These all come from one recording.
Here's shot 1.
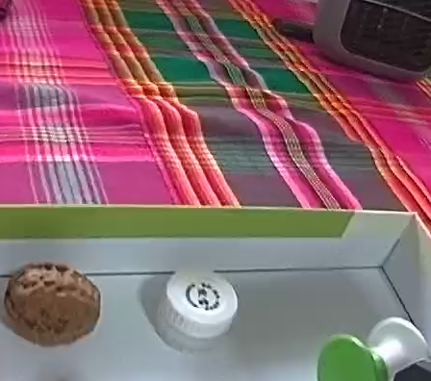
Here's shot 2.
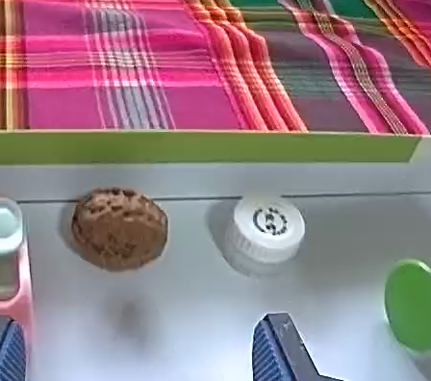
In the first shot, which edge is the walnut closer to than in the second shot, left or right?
Left.
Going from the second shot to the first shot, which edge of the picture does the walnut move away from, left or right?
Right.
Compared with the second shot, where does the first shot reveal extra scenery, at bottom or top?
Top.
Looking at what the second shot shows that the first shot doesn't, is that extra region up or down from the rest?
Down.
